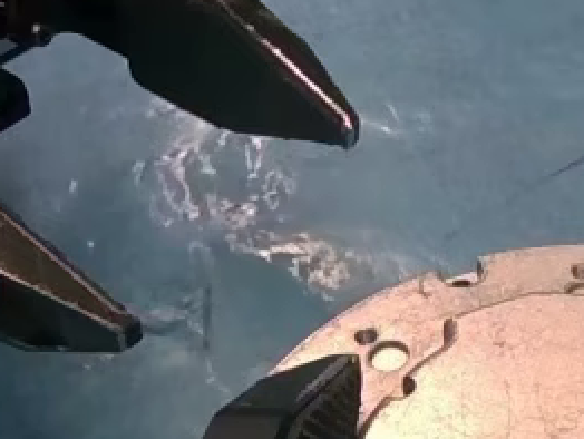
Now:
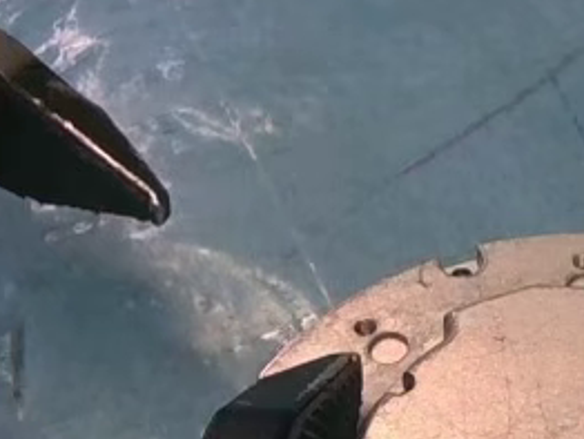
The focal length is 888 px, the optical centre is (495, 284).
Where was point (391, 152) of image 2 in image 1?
[544, 155]
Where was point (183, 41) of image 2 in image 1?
[349, 51]
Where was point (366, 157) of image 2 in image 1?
[521, 158]
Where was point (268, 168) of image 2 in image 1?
[430, 163]
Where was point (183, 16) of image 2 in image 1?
[349, 30]
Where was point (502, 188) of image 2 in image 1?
out of view
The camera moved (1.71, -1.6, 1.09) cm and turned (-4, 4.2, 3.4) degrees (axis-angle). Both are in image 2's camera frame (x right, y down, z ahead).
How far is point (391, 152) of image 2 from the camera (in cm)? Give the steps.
Same point in image 1: (544, 155)
Lens distortion: small
With the camera's turn undone = (544, 155) rotated by (4, -4.2, -3.4) degrees = (469, 90)
Disparity in x = 469 - 391 = 78 px
Pixels from centre = 469 - 495 = -26 px
Depth = (focal length * move right - pixels from centre * move ahead) / disparity = (888 * 1.71 - (-26) * 1.09) / 78 = (1518.48 - (-28.34)) / 78 = 1546.82 / 78 = 19.8 cm
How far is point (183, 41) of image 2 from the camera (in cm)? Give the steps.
Same point in image 1: (349, 51)
Lens distortion: small
With the camera's turn undone = (349, 51) rotated by (4, -4.2, -3.4) degrees = (261, -9)
Disparity in x = 261 - 183 = 78 px
Pixels from centre = 261 - 495 = -234 px
Depth = (focal length * move right - pixels from centre * move ahead) / disparity = (888 * 1.71 - (-234) * 1.09) / 78 = (1518.48 - (-255.06)) / 78 = 1773.54 / 78 = 22.7 cm
